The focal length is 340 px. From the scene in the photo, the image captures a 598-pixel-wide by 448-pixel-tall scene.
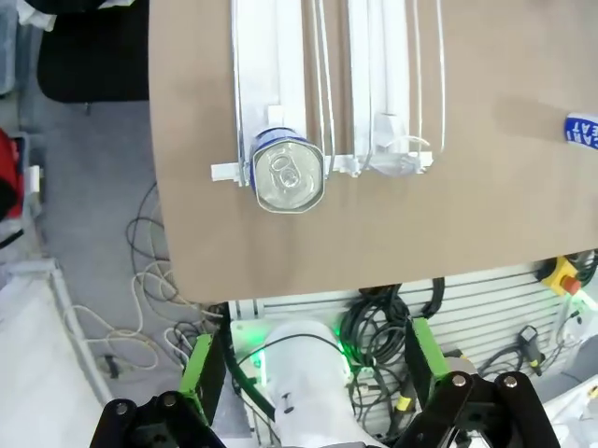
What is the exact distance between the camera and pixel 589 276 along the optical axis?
2.210 feet

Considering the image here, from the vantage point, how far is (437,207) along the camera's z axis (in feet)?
1.321

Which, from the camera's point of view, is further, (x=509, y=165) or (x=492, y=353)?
(x=492, y=353)

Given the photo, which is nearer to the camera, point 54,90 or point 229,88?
point 229,88

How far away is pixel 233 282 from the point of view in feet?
1.302

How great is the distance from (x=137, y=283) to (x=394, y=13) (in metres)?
1.376

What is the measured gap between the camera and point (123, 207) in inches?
47.15

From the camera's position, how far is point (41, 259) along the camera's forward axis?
1.192 m

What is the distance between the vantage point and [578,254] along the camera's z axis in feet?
2.157

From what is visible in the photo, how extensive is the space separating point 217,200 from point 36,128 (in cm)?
126.1

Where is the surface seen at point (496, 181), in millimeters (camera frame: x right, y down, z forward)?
(257, -81, 402)

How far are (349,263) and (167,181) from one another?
234 millimetres

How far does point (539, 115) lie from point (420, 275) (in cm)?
29.3

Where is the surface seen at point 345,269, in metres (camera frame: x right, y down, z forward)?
(0.049, 0.034, 0.414)

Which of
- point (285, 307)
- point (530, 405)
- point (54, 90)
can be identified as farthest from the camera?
point (54, 90)

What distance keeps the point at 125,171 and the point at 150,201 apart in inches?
6.14

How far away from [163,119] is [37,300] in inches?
52.78

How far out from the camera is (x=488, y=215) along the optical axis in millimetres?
420

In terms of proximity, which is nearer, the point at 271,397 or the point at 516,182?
the point at 516,182

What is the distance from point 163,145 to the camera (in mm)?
324

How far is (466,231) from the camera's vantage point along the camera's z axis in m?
0.423

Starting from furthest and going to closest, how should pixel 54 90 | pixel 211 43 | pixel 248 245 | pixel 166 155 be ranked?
pixel 54 90, pixel 248 245, pixel 166 155, pixel 211 43

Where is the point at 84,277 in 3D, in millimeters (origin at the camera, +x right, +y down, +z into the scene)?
(-981, 161, 1271)
